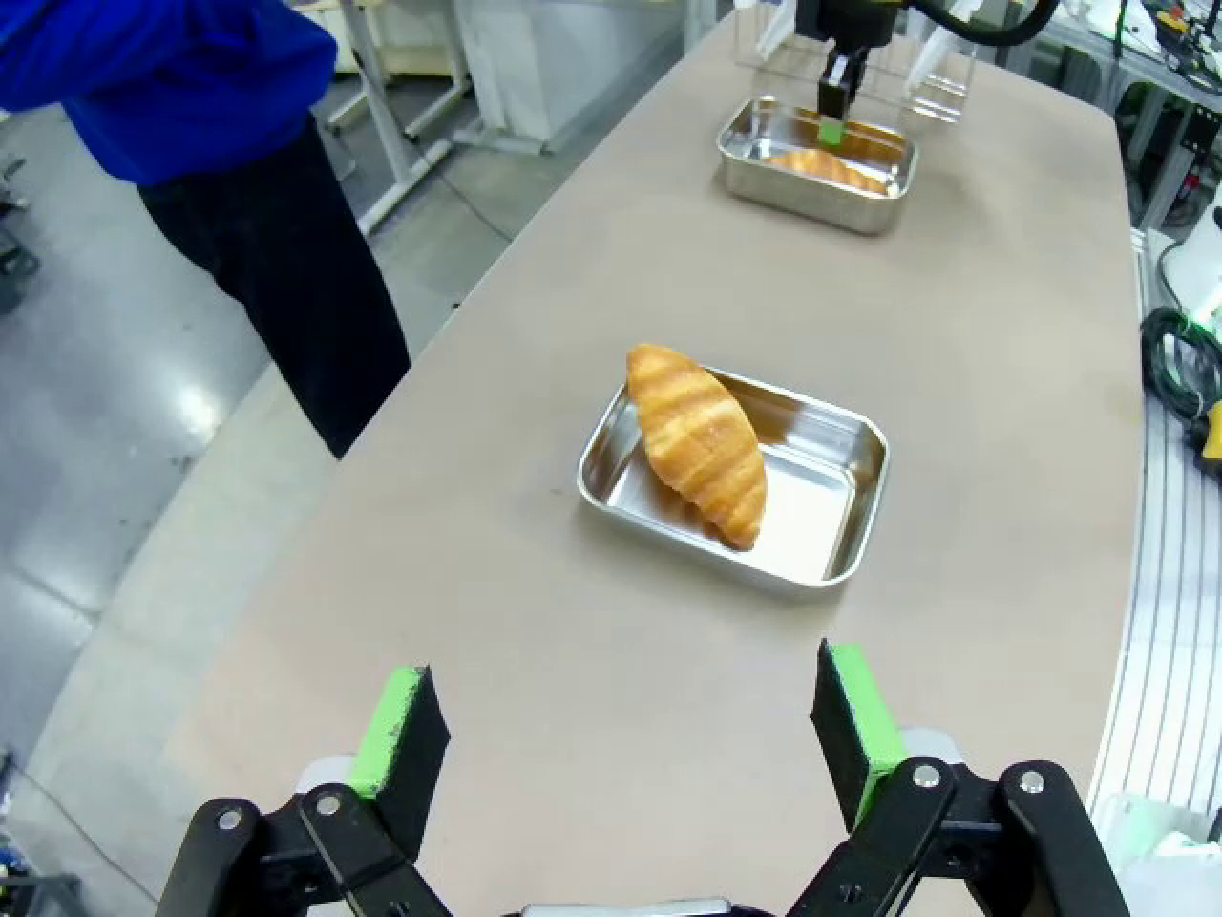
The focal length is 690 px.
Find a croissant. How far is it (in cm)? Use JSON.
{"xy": [701, 447], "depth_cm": 42.3}
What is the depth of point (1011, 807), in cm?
8.3
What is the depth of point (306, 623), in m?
0.450
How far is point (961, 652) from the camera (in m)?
0.408
